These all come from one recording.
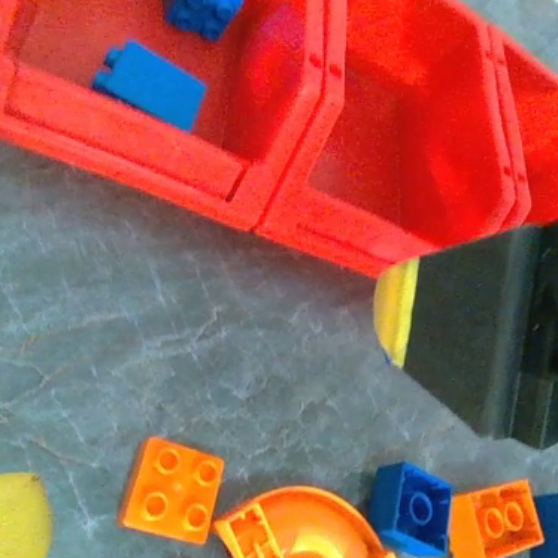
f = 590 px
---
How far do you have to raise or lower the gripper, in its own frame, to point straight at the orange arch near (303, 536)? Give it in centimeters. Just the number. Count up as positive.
-12.1
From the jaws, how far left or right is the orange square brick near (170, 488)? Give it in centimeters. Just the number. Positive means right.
-5.8
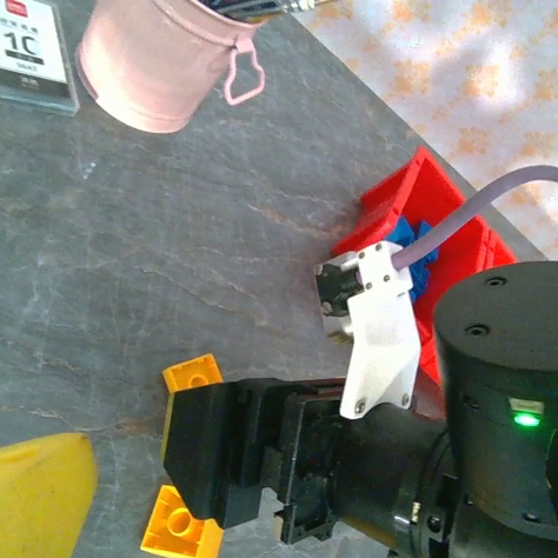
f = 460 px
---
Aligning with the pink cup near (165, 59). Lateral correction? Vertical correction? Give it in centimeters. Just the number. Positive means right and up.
-9.9, 7.3
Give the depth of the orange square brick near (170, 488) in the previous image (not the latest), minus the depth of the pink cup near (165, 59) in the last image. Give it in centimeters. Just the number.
-8.1
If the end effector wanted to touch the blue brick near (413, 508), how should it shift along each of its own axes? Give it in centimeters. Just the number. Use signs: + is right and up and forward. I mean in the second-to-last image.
3.8, -13.8, 12.9
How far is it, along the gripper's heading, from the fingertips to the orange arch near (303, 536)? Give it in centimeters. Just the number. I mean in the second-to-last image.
9.7
